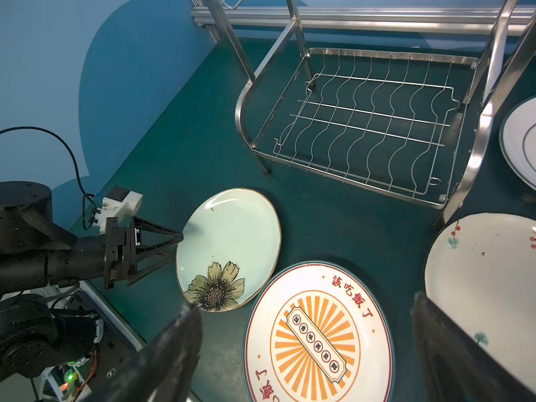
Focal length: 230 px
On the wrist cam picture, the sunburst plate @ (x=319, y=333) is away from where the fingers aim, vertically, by 222mm down.
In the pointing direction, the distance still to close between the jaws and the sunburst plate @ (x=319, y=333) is 135mm.
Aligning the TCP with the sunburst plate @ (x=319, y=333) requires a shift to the right.
